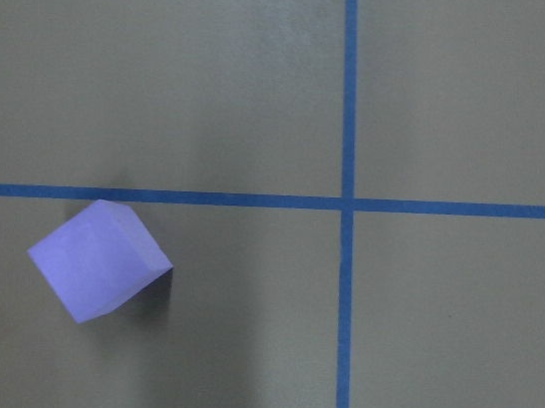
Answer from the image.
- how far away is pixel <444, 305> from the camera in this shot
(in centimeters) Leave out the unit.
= 36.2
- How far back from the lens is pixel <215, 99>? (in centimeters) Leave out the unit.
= 37.6
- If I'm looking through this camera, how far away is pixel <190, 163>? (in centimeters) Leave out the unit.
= 37.4
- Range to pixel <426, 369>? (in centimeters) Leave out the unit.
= 35.9
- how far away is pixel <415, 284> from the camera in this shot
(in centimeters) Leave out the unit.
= 36.3
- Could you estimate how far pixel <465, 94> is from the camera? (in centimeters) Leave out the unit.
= 37.0
